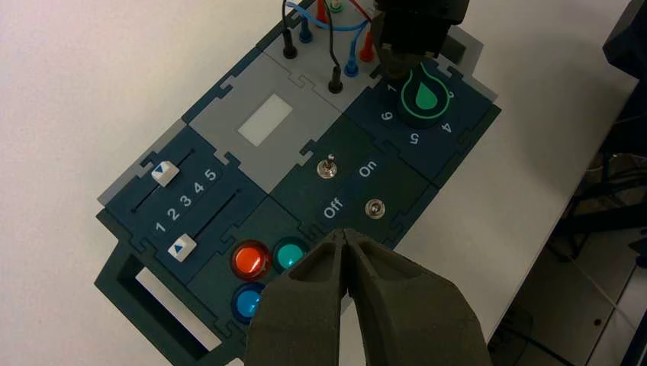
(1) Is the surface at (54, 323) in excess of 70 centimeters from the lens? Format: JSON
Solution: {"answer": false}
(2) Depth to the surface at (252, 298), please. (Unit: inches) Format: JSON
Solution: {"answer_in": 9.9}
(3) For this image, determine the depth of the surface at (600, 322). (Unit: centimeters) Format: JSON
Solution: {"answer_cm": 42.7}
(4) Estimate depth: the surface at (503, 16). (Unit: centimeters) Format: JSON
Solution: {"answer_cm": 41.9}
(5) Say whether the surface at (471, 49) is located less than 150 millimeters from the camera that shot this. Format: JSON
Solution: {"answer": false}
